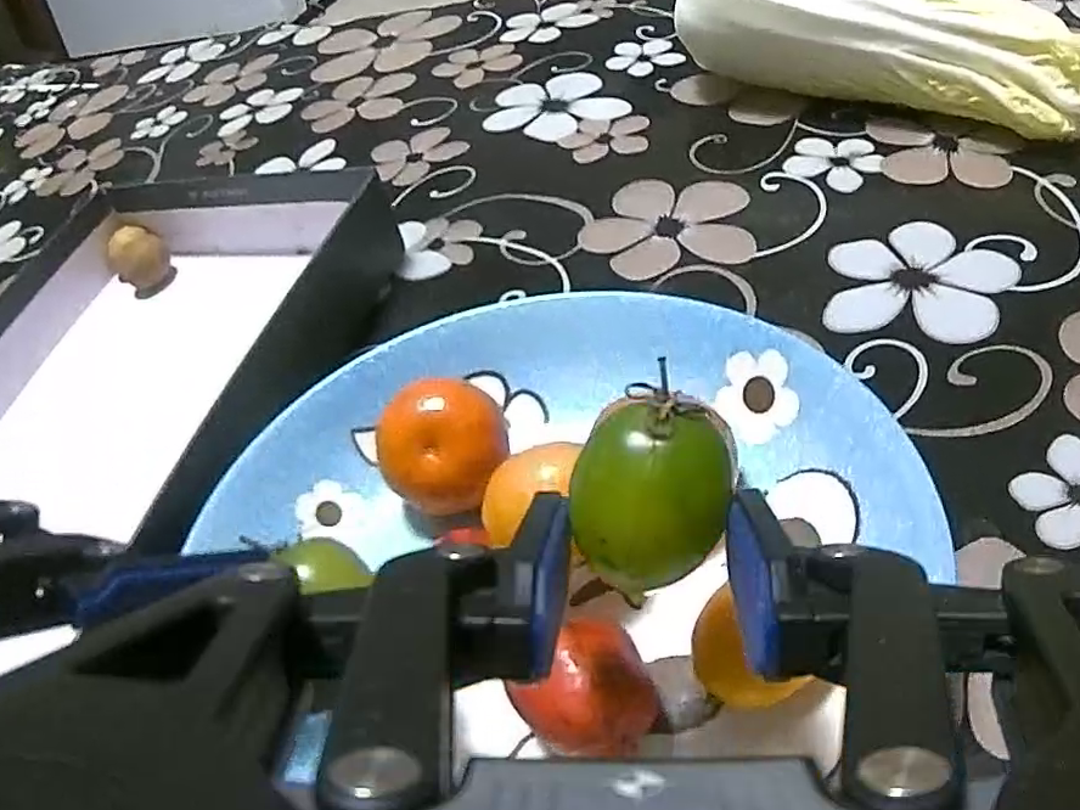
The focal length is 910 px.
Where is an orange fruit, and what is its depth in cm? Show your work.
Location: (442, 429)
Edge pixels: (404, 498), (474, 387)
Size in pixels = sqrt((474 - 404)^2 + (498 - 387)^2) = 131 px
Actual size: about 3.8 cm
Distance from the camera = focal length * actual size / size in pixels = 910 * 3.8 / 131 = 26.4 cm
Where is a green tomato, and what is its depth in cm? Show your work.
Location: (651, 485)
Edge pixels: (589, 563), (713, 415)
Size in pixels = sqrt((713 - 589)^2 + (563 - 415)^2) = 193 px
Actual size: about 3.0 cm
Distance from the camera = focal length * actual size / size in pixels = 910 * 3.0 / 193 = 14.1 cm
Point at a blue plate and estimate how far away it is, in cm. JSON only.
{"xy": [833, 463], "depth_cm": 23.8}
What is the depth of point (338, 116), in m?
0.496
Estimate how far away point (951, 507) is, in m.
0.244
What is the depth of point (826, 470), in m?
0.239
